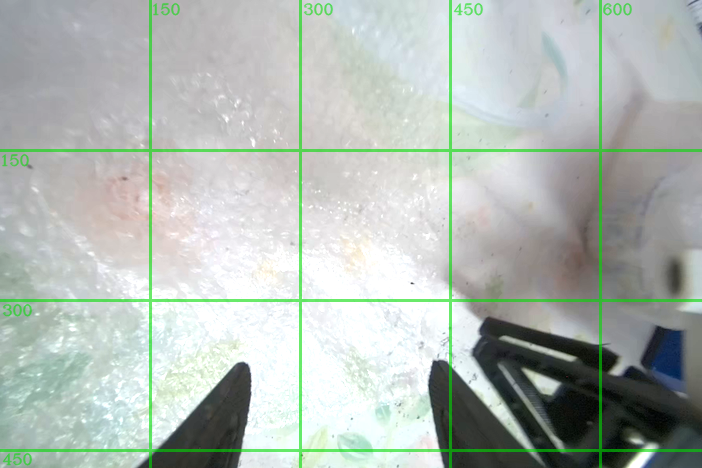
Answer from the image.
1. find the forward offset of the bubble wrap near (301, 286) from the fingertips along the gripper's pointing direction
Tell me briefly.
Still 7.5 centimetres.
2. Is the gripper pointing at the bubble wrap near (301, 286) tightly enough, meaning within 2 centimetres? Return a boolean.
False
